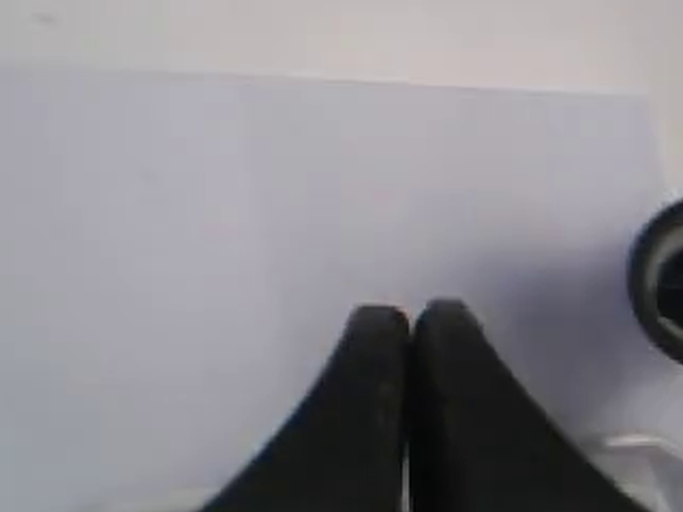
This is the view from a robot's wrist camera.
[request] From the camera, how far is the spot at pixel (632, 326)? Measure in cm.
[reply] The estimated depth of the spot at pixel (632, 326) from the camera is 45.6 centimeters.
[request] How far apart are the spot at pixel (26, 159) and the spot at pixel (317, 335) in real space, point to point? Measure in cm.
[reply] distance from the spot at pixel (26, 159) to the spot at pixel (317, 335) is roughly 12.1 centimeters
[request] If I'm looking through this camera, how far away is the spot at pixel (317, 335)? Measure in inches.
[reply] The spot at pixel (317, 335) sits 15.7 inches from the camera.
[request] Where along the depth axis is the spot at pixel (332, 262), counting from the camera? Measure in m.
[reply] The spot at pixel (332, 262) appears at a camera distance of 0.408 meters.
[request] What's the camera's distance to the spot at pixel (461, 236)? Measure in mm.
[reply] From the lens, the spot at pixel (461, 236) is about 433 millimeters away.
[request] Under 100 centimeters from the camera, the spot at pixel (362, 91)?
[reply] yes
